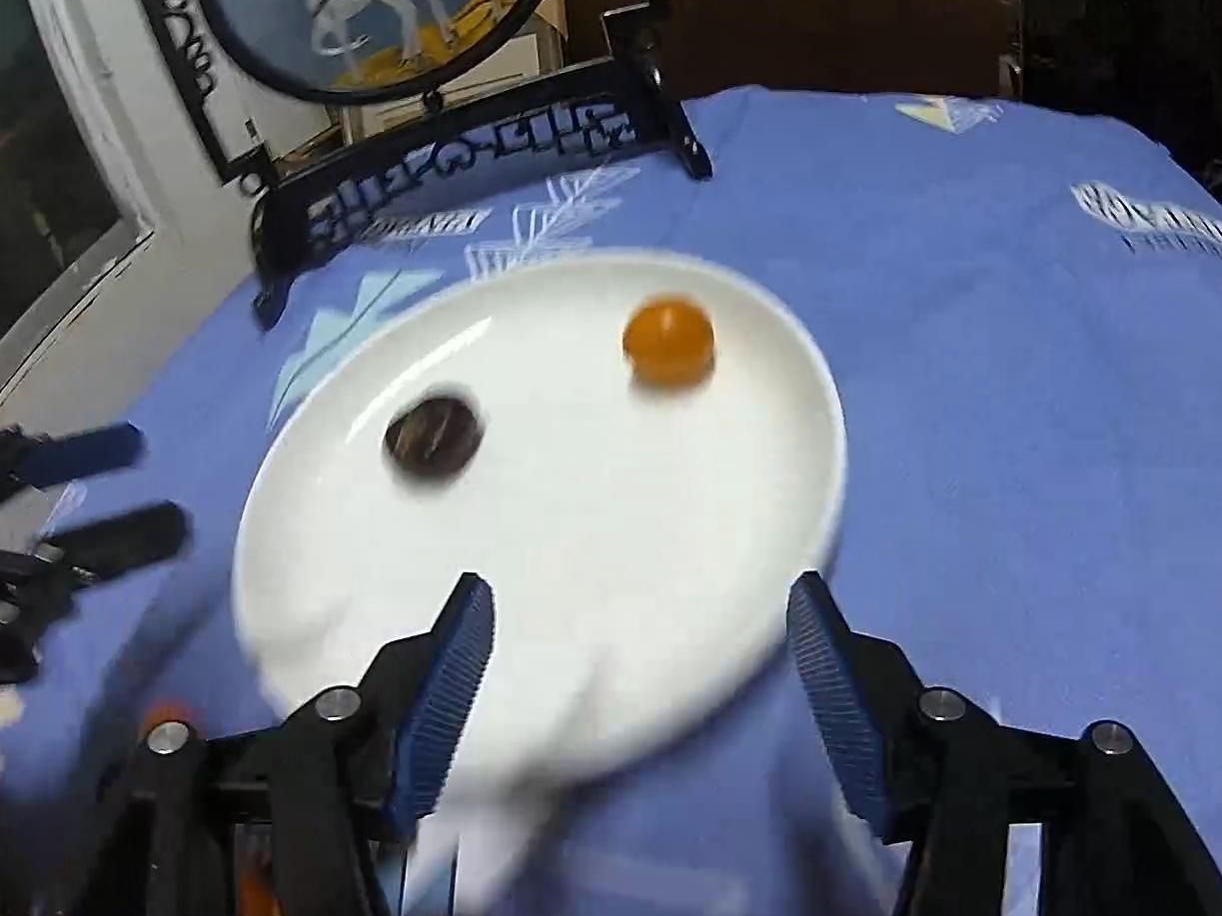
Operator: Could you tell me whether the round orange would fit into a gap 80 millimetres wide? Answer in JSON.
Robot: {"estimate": true}
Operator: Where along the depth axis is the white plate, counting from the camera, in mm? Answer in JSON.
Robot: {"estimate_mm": 225}
